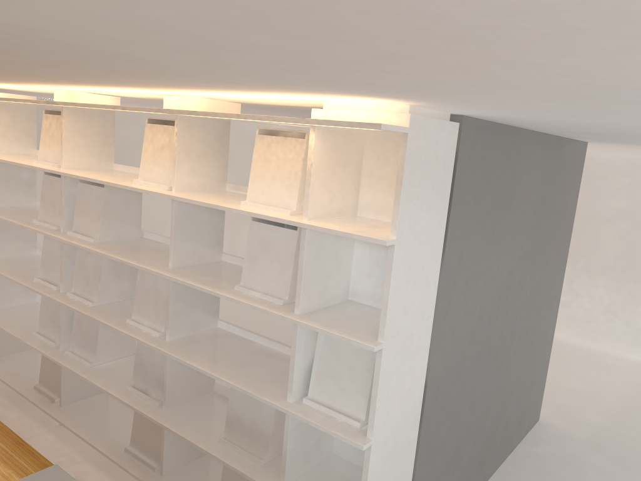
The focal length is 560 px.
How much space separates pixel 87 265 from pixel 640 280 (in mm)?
4559

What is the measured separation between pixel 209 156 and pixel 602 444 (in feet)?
9.67

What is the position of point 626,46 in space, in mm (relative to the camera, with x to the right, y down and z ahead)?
(308, -195, 558)

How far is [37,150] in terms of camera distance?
3.57 metres

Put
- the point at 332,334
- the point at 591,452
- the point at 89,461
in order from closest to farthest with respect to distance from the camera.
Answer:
the point at 332,334 < the point at 89,461 < the point at 591,452

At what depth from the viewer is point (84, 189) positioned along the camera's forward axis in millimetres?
2831

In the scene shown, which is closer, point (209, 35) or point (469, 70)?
point (209, 35)

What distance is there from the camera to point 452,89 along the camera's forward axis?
110 cm

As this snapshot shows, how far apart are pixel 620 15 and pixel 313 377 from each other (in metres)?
1.71

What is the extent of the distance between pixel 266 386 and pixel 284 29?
5.46 ft

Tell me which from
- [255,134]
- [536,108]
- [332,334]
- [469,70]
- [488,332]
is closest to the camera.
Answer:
[469,70]

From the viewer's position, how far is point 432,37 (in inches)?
23.8

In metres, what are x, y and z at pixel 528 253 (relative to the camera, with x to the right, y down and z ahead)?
(1.04, 0.07, 2.78)

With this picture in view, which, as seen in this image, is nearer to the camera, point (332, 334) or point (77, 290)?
point (332, 334)

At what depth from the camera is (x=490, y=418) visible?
278cm

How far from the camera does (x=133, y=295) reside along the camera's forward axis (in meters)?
2.97

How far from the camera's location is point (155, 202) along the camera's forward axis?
19.5ft

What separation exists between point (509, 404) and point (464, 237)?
4.57ft

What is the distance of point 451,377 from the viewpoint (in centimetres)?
224

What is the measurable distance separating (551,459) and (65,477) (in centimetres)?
267

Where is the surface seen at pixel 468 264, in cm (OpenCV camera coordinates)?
(58, 9, 216)

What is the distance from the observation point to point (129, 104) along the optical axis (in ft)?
14.7

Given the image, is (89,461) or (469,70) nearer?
(469,70)
